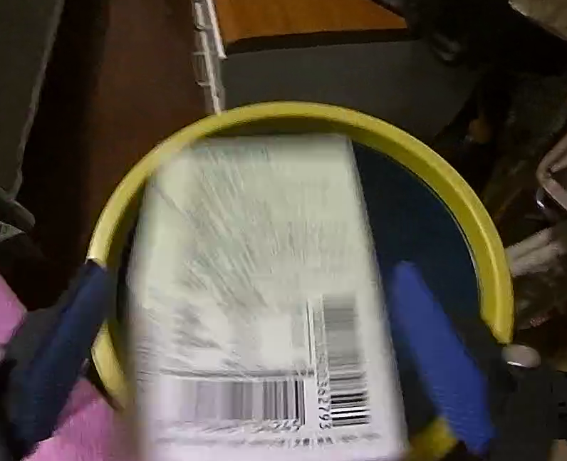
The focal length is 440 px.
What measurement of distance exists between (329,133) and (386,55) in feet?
1.14

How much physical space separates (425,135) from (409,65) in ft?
0.62

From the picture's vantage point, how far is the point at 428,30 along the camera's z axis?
0.39 m

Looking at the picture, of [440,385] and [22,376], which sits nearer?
[22,376]

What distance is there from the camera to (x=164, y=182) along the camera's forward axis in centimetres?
23.6

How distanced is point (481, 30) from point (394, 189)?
0.20m

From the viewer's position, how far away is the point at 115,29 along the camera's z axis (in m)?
1.39

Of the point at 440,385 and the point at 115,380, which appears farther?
the point at 115,380

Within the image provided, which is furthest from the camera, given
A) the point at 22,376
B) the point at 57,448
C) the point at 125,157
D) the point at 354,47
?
the point at 125,157

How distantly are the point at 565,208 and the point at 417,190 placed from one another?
15.8 centimetres

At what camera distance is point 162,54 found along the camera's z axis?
133.7 centimetres

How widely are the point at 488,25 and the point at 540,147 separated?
17.7 cm

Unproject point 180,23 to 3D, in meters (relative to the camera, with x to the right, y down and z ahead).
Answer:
(-0.368, -0.741, 1.425)

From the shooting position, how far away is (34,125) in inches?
44.81

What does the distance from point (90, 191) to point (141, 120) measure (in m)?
0.27

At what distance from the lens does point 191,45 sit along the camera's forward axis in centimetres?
136.9

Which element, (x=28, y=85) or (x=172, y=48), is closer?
(x=28, y=85)

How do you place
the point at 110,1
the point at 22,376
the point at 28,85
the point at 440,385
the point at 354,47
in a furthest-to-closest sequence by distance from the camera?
the point at 110,1, the point at 28,85, the point at 354,47, the point at 440,385, the point at 22,376

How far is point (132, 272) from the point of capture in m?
0.23

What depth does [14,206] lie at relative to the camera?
24.67 inches

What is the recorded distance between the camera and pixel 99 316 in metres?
0.10

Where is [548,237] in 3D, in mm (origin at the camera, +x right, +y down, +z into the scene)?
(271, 18, 393)

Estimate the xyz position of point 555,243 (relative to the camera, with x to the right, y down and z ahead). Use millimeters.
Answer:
(271, 24, 378)
